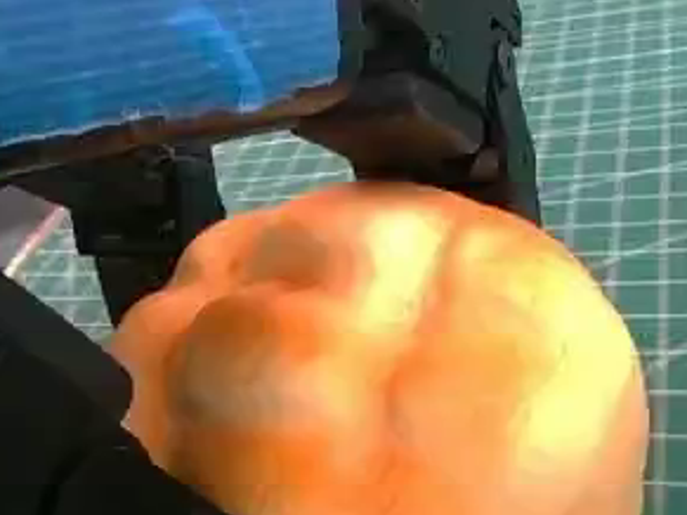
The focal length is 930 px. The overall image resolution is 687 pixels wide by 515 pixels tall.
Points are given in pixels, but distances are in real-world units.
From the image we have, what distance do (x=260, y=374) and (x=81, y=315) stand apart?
119 millimetres

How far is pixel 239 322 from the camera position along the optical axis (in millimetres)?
115

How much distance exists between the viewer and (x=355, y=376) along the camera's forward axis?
0.359 feet

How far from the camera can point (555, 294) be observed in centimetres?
11.5

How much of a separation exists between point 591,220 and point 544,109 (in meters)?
0.051

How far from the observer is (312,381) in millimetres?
109

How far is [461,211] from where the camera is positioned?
0.402 ft

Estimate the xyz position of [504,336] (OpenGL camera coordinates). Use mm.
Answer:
(19, -9, -111)

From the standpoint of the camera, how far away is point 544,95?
245mm

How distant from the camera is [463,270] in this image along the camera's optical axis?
117 mm

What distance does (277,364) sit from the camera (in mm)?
110

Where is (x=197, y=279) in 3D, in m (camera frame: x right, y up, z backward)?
(-0.020, -0.003, -0.128)

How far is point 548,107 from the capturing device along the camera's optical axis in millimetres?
239

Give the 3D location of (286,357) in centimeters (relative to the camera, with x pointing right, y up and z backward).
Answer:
(-0.7, -1.2, -11.0)
